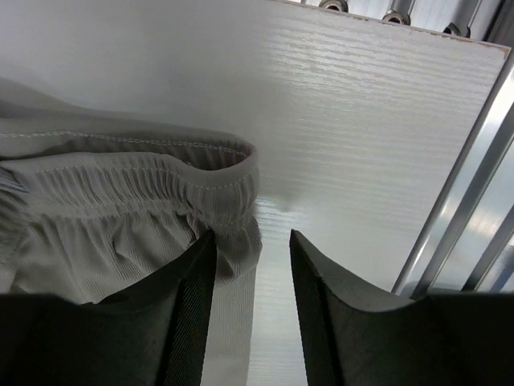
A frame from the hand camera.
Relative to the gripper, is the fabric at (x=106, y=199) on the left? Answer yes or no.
yes
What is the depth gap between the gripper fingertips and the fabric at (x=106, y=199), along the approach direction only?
1.2 centimetres
